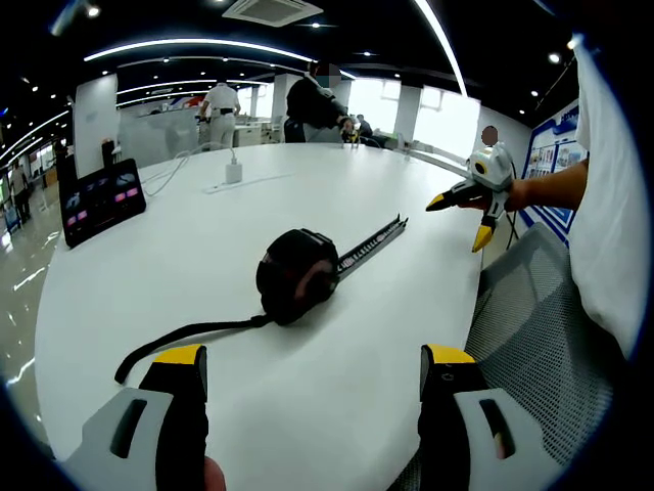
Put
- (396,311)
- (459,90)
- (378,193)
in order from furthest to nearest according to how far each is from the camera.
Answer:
(459,90)
(378,193)
(396,311)

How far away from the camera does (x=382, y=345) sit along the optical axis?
0.205 meters

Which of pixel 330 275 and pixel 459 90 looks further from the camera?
pixel 459 90

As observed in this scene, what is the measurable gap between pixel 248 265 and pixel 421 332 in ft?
0.782

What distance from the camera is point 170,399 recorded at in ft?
0.158

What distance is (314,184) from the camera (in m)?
0.602

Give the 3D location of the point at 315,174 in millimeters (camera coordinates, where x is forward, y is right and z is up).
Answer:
(695, -23, 251)

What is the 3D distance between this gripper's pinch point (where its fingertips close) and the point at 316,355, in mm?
84

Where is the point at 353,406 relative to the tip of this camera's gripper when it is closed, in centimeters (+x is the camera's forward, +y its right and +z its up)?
(3.2, 2.3, -7.6)

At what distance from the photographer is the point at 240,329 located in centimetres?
19.6

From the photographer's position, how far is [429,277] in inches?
12.34

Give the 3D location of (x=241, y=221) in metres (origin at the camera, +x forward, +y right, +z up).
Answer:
(0.378, -0.148, 0.051)

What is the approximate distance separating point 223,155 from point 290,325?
919 millimetres

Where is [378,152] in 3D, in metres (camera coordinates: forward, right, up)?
(1.508, 0.436, 0.742)

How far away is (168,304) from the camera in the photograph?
20.2 centimetres

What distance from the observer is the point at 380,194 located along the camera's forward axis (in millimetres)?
613

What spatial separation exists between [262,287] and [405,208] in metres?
0.478

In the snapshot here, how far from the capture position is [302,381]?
163 mm

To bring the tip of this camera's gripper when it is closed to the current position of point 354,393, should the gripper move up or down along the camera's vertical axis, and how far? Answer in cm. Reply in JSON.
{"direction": "down", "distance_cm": 6.8}

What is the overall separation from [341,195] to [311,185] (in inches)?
3.92

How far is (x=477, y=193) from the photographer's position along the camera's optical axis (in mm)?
318

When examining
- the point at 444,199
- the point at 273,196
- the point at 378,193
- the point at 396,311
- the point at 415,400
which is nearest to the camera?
the point at 415,400

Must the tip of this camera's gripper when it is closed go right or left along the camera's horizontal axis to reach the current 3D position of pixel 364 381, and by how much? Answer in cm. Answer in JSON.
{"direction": "right", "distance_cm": 3.5}

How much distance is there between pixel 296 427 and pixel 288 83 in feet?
22.274

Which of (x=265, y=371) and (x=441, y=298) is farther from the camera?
(x=441, y=298)

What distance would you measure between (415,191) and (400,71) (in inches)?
225.85

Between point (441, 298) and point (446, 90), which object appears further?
point (446, 90)
